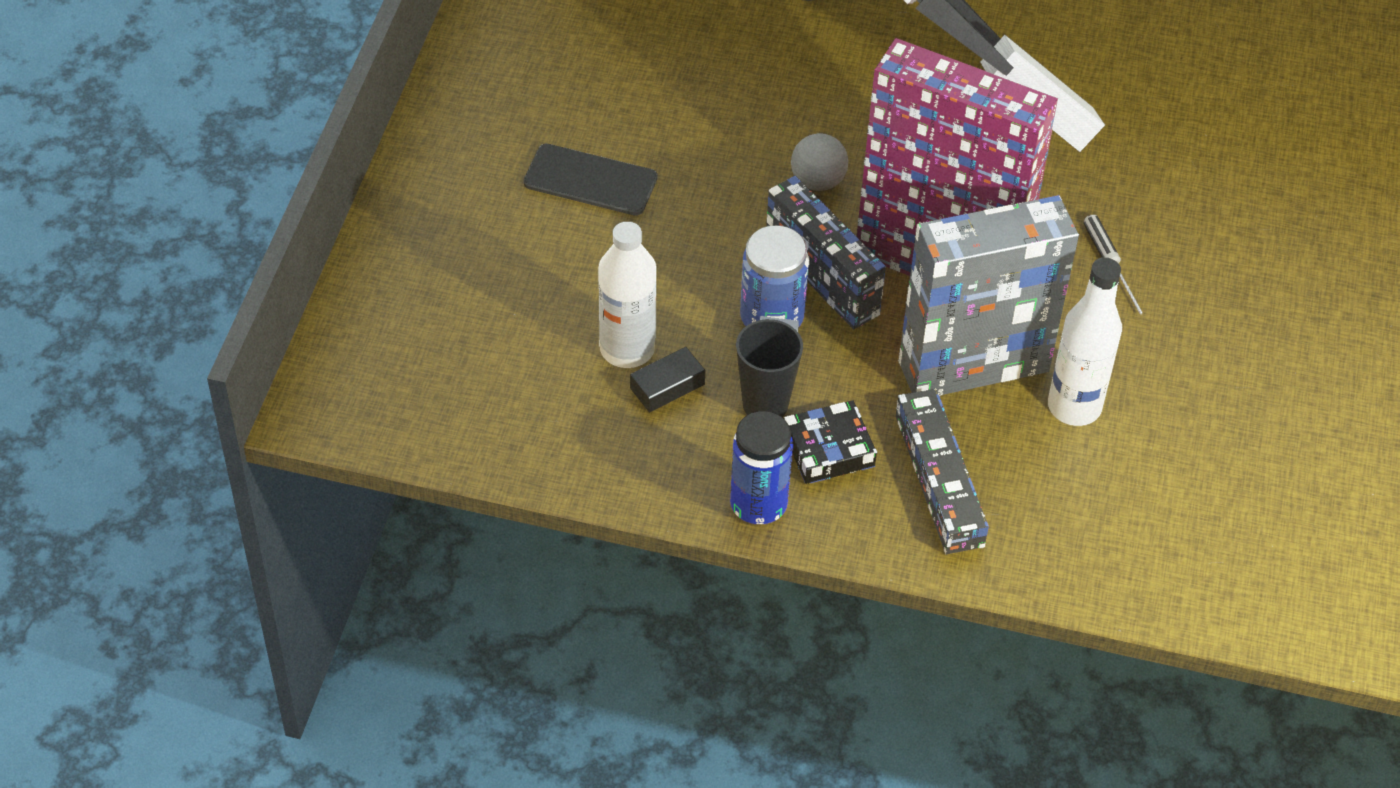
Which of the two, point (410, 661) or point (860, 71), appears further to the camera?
point (410, 661)

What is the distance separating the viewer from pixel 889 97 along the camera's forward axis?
2679mm

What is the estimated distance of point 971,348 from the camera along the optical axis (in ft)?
8.93

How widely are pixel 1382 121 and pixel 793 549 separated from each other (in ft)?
3.16

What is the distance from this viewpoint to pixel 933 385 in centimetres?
275.8

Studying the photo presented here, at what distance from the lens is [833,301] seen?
283.8 centimetres

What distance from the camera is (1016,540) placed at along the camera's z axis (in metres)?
2.66

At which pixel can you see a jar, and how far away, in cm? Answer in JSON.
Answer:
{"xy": [761, 467], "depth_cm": 257.9}

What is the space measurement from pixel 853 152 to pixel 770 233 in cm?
28.2

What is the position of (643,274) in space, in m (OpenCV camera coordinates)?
(-0.060, -0.127, 2.682)

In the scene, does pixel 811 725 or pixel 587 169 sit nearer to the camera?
pixel 587 169

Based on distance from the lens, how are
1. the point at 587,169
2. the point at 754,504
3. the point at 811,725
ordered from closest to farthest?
the point at 754,504
the point at 587,169
the point at 811,725

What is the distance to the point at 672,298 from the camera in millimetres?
2853

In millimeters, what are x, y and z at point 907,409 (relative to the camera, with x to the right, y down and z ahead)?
(224, 17, 2715)

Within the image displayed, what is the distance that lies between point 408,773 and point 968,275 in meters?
1.04

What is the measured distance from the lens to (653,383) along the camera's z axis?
2.74m

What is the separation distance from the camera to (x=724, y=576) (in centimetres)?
336.5

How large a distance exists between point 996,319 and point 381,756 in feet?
3.37
